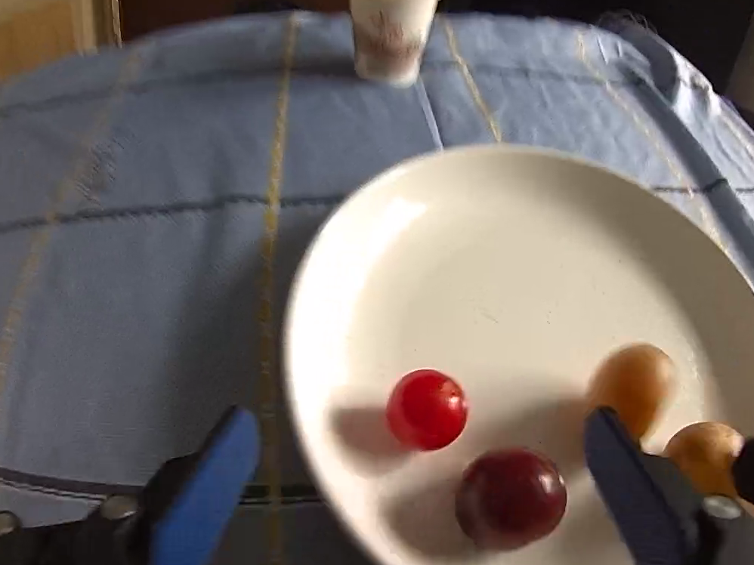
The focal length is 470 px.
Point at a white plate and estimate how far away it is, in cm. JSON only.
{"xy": [502, 246], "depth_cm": 25.1}
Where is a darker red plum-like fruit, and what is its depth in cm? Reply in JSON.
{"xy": [510, 499], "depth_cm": 13.9}
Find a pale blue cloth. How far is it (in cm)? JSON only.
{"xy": [86, 246], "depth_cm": 22.2}
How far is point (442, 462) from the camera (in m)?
0.18
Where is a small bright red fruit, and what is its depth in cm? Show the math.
Position in the image: (427, 420)
Endpoints: (414, 449), (440, 371)
Apparent span = √((440 - 414)² + (449 - 371)²) = 82 px
Actual span ≈ 3.0 cm
Depth = focal length × actual span / apparent span = 470 × 3.0 / 82 = 17.2 cm
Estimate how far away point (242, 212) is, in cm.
25.1
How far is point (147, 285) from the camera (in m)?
0.21
